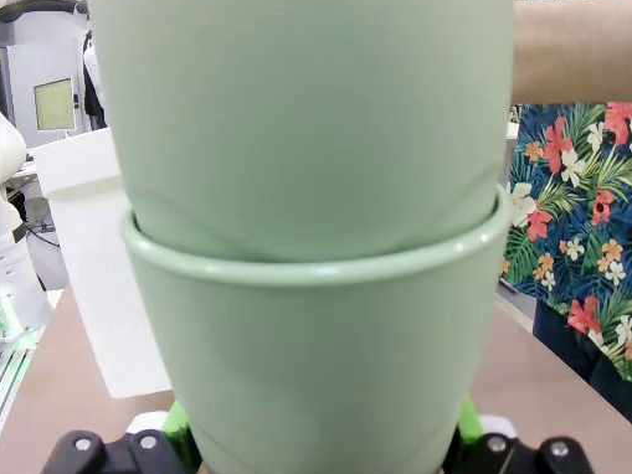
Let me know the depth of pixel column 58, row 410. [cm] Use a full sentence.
The depth at pixel column 58, row 410 is 40.3 cm.
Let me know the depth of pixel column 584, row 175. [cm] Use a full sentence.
The depth at pixel column 584, row 175 is 44.8 cm.
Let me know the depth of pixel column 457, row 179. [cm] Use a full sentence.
The depth at pixel column 457, row 179 is 6.3 cm.
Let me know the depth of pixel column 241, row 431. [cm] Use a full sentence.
The depth at pixel column 241, row 431 is 7.9 cm.
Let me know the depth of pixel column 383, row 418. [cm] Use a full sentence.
The depth at pixel column 383, row 418 is 7.5 cm.
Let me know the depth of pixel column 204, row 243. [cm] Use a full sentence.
The depth at pixel column 204, row 243 is 6.4 cm.
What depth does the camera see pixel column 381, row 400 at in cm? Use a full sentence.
Pixel column 381, row 400 has a depth from the camera of 7.2 cm.
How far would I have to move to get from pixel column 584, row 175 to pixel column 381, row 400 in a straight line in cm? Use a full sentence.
The estimated distance from pixel column 381, row 400 to pixel column 584, row 175 is 48.6 cm.
